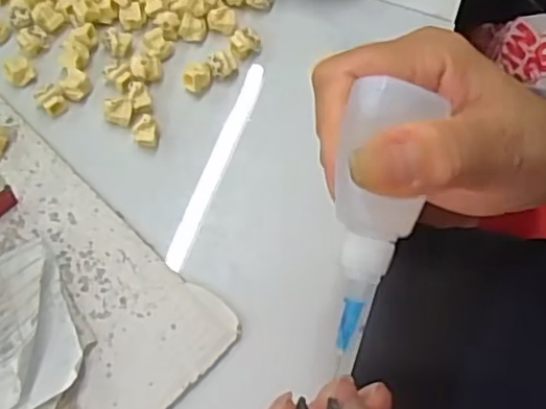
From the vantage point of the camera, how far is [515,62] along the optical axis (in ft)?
2.21

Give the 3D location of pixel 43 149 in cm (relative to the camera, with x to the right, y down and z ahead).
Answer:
(-12.0, -2.9, 34.8)

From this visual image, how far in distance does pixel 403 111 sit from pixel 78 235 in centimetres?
18.0

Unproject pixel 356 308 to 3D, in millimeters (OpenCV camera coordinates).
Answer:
(27, 34, 227)

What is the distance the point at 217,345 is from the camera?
1.016ft

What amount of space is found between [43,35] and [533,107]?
10.30 inches

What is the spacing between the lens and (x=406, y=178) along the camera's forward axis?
0.677 ft

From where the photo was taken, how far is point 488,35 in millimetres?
704

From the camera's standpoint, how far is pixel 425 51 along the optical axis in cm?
23.7

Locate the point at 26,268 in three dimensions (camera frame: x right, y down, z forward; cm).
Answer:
(-11.3, 2.9, 30.7)

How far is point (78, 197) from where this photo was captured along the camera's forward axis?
13.29 inches

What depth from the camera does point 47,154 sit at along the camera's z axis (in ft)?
1.14

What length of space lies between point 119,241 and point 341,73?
0.15 metres

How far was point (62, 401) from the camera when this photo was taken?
0.29 meters

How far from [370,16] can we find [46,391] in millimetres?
272

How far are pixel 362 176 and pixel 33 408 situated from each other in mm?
180

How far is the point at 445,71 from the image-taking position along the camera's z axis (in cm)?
23.5

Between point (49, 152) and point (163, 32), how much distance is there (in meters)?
0.09
